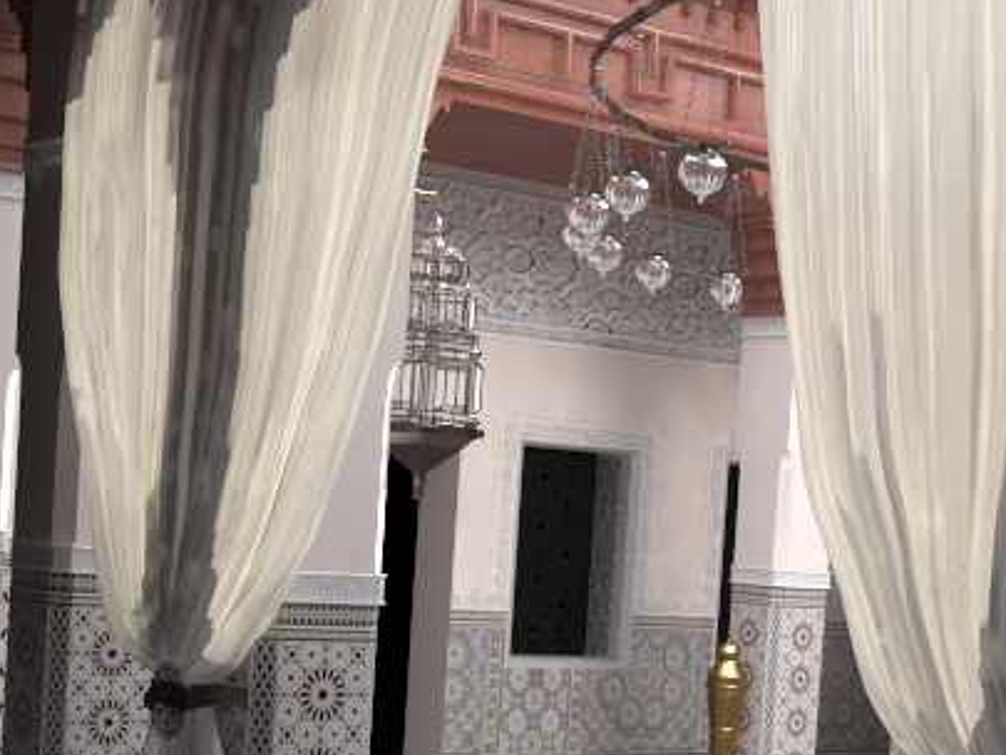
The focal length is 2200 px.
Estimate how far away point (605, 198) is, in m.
4.722
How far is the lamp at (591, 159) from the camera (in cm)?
415.1
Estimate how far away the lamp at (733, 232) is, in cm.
531.9
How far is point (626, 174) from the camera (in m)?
3.806
